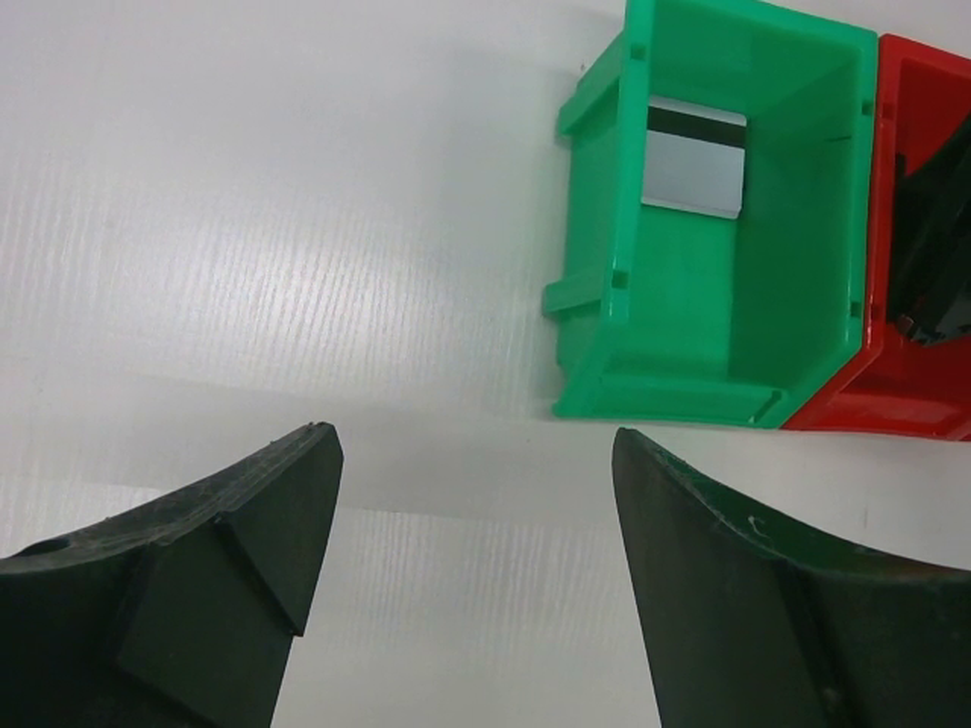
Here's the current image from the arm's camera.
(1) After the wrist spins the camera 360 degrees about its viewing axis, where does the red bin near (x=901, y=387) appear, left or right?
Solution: right
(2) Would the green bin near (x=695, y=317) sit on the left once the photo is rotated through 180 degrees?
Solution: yes
